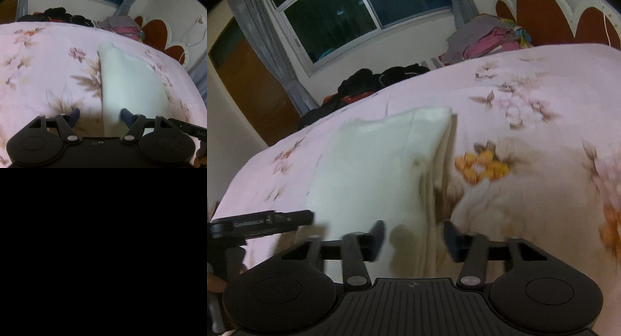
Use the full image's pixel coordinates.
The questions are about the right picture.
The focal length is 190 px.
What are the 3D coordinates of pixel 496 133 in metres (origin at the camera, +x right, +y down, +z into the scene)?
(0.114, -0.063, 0.242)

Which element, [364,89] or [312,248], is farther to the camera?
[364,89]

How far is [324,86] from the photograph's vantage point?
1.708 meters

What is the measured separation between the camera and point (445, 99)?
344mm

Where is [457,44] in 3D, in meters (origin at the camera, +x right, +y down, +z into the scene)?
(0.333, -1.014, 1.165)

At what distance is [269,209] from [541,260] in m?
0.446

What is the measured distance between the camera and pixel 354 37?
144.5cm

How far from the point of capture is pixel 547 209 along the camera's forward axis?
148mm

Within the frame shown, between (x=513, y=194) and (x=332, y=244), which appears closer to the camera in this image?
(x=332, y=244)

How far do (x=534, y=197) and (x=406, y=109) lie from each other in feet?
0.949

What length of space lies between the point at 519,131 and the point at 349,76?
1924 millimetres

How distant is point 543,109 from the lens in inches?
9.17

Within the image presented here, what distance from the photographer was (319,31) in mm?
1329

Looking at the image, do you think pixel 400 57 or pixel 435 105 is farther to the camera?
pixel 400 57

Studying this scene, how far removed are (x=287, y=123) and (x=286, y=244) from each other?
7.548 ft

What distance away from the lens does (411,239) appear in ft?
0.460

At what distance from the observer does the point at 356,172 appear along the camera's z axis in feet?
0.683
